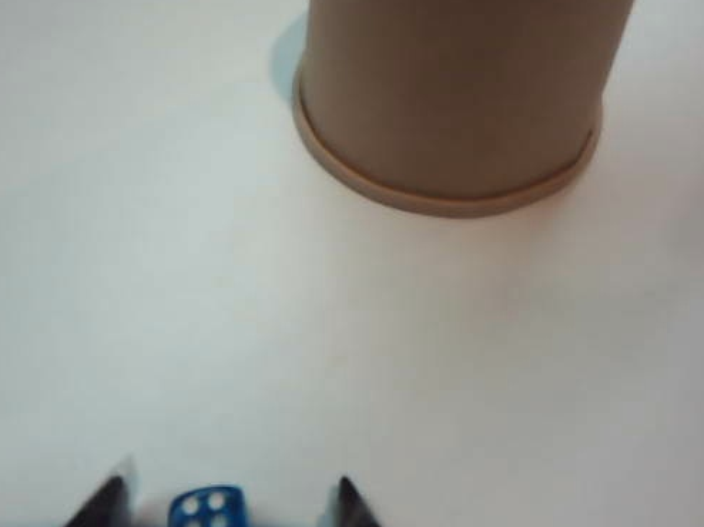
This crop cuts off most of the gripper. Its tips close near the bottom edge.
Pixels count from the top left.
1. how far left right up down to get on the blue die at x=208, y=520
Move 0.1 inches to the left and 0.1 inches down to align with the blue die at x=208, y=520.
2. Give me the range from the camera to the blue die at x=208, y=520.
Approximately 3.8 inches.
